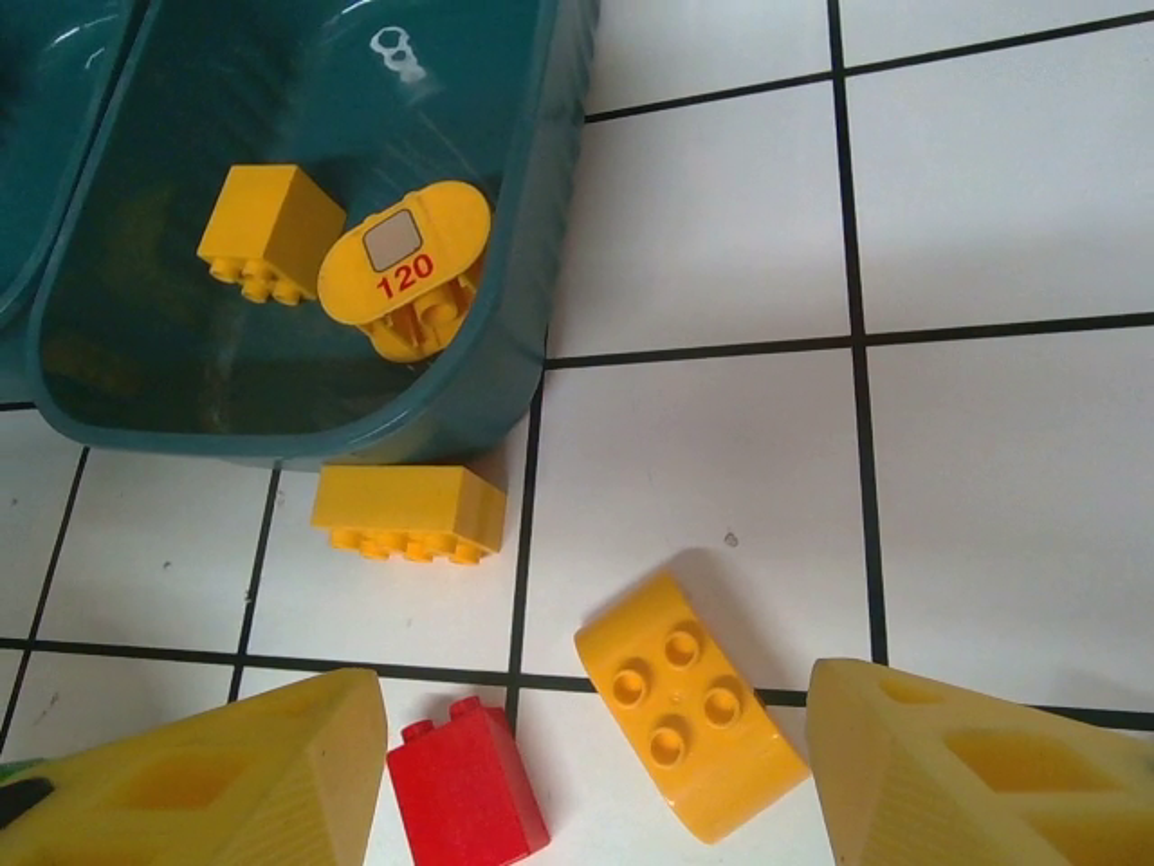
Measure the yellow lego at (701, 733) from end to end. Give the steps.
Real span ≈ 5.9 cm
Opposite edges: (613, 608), (756, 812)
Apparent span = sqrt((756 - 613)^2 + (812 - 608)^2) = 249 px
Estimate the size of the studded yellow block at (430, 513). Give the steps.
Real span ≈ 5.6 cm
Opposite edges: (314, 508), (503, 517)
Apparent span = sqrt((503 - 314)^2 + (517 - 508)^2) = 189 px
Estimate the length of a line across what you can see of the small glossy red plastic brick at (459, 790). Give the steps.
Real span ≈ 3.4 cm
Opposite edges: (400, 812), (523, 768)
Apparent span = sqrt((523 - 400)^2 + (812 - 768)^2) = 131 px
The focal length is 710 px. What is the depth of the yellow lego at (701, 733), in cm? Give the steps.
Depth = focal length * real span / apparent span = 710 * 5.9 / 249 = 16.8 cm
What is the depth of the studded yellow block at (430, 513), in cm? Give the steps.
Depth = focal length * real span / apparent span = 710 * 5.6 / 189 = 21.0 cm
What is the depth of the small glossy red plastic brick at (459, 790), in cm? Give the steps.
Depth = focal length * real span / apparent span = 710 * 3.4 / 131 = 18.4 cm
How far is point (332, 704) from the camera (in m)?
0.08
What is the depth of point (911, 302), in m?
0.21
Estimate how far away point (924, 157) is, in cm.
21.9
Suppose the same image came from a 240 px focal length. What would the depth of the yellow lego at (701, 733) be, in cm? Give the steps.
Depth = focal length * real span / apparent span = 240 * 5.9 / 249 = 5.7 cm
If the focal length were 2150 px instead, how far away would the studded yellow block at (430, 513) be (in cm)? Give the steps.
Depth = focal length * real span / apparent span = 2150 * 5.6 / 189 = 63.7 cm
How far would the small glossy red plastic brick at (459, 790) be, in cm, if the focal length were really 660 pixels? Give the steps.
Depth = focal length * real span / apparent span = 660 * 3.4 / 131 = 17.1 cm
